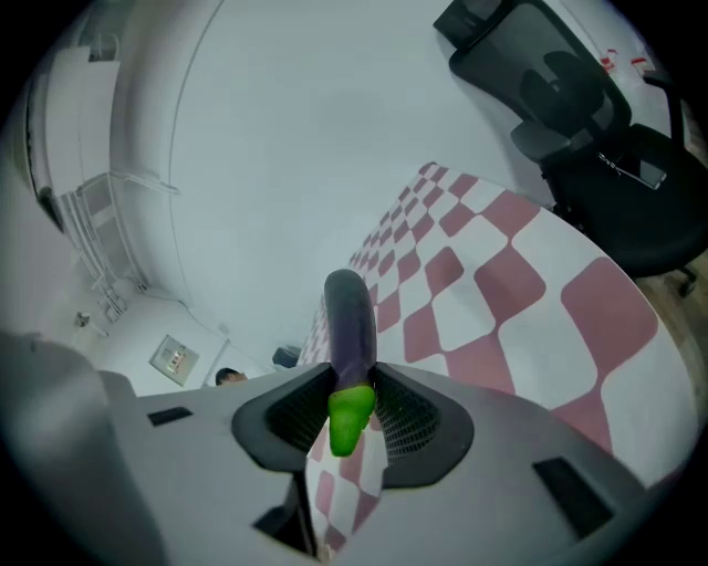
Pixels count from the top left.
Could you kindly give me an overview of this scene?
A gripper with dark fingers holds a purple eggplant-like object with a green end above a patterned table. A black office chair stands beside the table against a pale wall. The view is tilted, and part of a person's head can be seen in the background.
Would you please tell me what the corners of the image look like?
The corners are dark, leaving a rounded view like that of a wide-angle fisheye lens.
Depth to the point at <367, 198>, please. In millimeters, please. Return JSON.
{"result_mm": 715}
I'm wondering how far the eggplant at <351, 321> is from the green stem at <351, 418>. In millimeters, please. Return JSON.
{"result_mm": 60}
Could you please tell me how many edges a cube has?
A cube has twelve edges.
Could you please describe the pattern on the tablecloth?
It has a wavy checkered pattern in white and a muted pinkish red.
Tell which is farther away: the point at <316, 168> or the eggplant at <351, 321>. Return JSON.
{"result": "point at <316, 168>"}
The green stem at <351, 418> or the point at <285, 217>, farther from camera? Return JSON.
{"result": "point at <285, 217>"}
